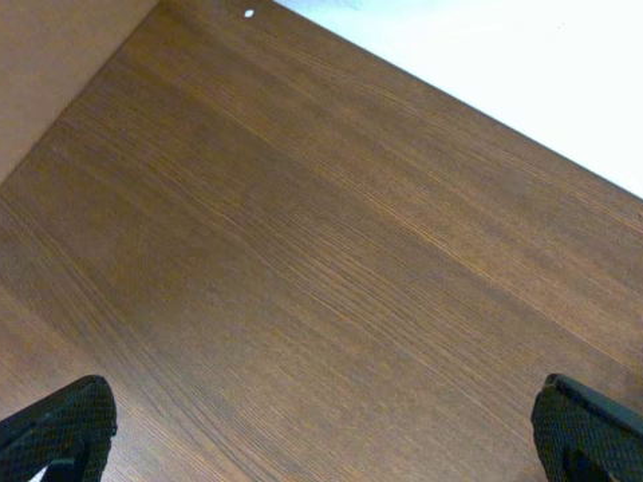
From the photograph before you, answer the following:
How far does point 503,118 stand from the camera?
1.462ft

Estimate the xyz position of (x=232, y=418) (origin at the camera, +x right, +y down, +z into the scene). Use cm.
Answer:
(-8.1, 16.3, 39.9)

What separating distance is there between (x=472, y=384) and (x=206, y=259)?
0.916ft

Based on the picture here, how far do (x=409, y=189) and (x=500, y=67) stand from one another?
16.8cm

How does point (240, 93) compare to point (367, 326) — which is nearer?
point (367, 326)

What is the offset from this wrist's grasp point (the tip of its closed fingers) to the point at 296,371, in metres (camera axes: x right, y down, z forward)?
(-0.024, 0.087, 0.309)

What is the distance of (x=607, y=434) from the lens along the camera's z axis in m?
0.070

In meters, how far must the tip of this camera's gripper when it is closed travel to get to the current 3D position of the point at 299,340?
0.322

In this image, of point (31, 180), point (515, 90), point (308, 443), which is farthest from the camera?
point (31, 180)

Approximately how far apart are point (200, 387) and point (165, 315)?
0.079 m

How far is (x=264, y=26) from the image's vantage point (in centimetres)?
50.6

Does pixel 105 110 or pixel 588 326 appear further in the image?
pixel 105 110

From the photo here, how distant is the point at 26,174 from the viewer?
488 mm

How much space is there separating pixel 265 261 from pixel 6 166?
313 mm

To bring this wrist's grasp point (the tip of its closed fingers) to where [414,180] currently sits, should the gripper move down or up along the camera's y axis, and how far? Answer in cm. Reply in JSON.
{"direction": "up", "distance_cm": 9.6}

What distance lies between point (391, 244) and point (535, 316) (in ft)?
0.485

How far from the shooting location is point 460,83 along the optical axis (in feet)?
1.504

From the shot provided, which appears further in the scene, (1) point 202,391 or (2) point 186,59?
(2) point 186,59

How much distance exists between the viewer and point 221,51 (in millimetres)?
503

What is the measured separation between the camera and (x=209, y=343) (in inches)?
16.49

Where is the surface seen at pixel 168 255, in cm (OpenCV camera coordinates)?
(-15.6, 1.4, 44.6)

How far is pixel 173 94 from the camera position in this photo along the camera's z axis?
0.495m

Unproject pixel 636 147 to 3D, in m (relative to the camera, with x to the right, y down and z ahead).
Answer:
(0.313, -0.092, 0.419)

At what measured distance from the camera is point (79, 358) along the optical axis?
1.406ft

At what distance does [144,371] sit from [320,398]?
172 mm

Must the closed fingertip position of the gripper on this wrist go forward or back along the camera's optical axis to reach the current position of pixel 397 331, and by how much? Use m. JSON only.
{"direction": "forward", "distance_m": 0.309}

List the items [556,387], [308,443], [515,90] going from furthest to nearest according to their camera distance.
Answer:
[515,90], [308,443], [556,387]
